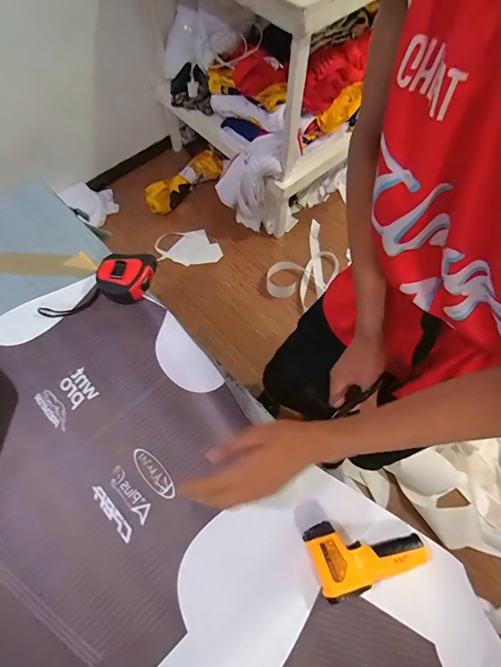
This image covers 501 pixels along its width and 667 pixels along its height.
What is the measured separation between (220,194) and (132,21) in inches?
28.57

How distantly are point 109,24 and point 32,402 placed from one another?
1.429 metres

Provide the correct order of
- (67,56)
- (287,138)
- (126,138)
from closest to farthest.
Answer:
(287,138) → (67,56) → (126,138)

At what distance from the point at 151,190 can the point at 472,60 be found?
155.4 centimetres

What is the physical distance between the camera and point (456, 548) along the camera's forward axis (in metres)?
1.080

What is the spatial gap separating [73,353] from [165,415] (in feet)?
0.633

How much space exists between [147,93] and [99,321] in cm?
143.6

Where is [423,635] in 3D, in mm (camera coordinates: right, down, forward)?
(221, 387, 460)

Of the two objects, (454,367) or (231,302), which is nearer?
(454,367)

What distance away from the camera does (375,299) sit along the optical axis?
1.570ft

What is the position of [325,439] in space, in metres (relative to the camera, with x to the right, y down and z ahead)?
(0.083, 0.119, 0.401)

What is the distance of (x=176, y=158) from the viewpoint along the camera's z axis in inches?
72.11

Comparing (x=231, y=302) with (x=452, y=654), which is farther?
(x=231, y=302)

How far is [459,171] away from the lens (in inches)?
9.72

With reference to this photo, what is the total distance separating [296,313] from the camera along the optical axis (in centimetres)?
140.4

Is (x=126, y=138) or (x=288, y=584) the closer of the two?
(x=288, y=584)

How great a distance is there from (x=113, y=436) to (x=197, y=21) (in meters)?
1.485

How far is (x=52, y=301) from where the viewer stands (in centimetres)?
62.8

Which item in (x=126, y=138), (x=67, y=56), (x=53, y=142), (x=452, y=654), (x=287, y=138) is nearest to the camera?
(x=452, y=654)

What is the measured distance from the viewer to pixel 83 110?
1.422 meters

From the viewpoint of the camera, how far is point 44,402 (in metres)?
0.564

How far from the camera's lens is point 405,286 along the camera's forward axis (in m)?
0.395

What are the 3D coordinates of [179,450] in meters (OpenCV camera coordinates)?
(-0.106, 0.177, 0.540)
